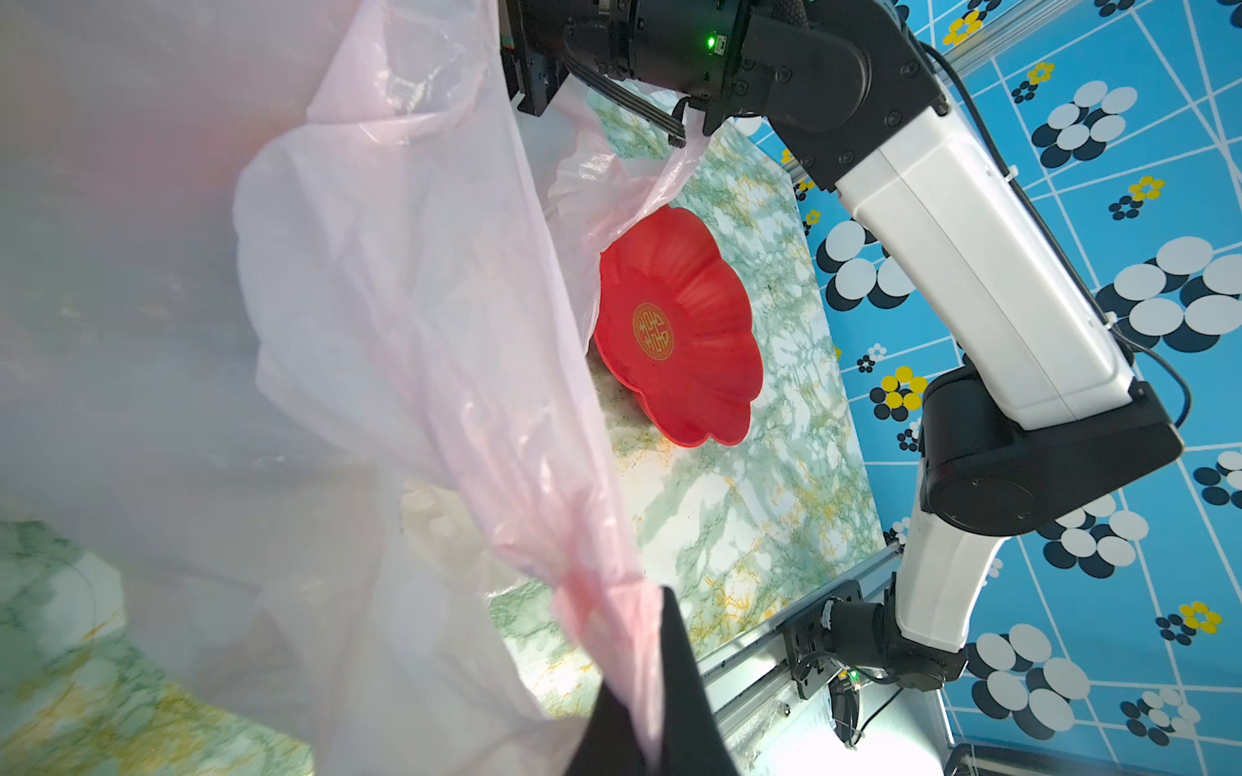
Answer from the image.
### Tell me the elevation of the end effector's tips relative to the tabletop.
about 8.5 in

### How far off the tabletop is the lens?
about 11.6 in

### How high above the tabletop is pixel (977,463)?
about 9.4 in

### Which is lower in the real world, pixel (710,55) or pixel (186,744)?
pixel (186,744)

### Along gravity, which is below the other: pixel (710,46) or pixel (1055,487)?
pixel (710,46)

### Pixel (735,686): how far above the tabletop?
about 0.0 in

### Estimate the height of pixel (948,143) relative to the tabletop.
about 11.2 in

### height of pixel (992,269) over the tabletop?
about 11.1 in

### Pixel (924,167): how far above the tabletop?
about 10.8 in

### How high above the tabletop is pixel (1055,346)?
about 11.5 in

